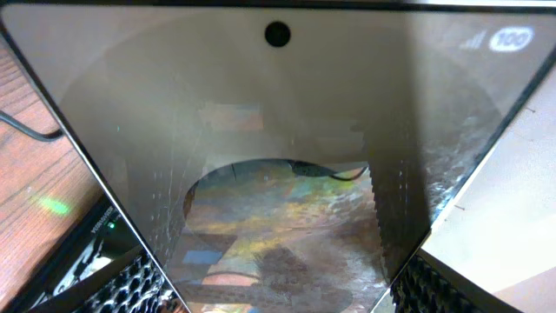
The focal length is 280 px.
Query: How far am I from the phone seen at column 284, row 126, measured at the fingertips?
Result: 0.056 meters.
